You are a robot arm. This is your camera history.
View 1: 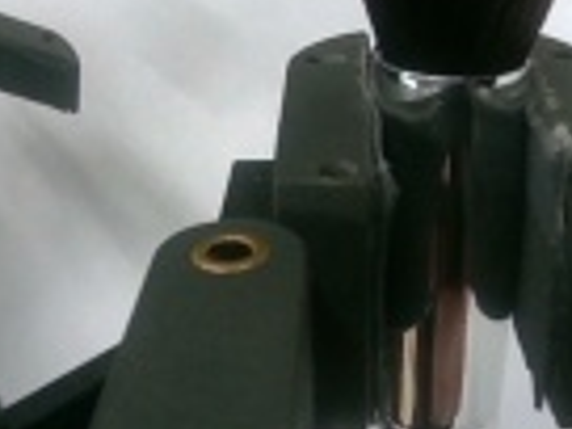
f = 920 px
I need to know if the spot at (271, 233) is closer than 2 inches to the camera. No.
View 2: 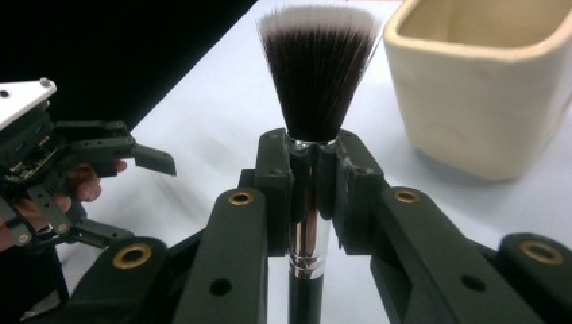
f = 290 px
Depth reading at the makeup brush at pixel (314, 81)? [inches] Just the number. 3.5
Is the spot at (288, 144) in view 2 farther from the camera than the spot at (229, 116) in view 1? No.
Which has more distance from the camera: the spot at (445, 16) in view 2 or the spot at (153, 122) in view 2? spot at (153, 122) in view 2
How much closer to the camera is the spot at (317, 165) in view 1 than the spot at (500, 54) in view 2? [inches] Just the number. 1.5
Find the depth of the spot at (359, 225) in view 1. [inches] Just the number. 3.2
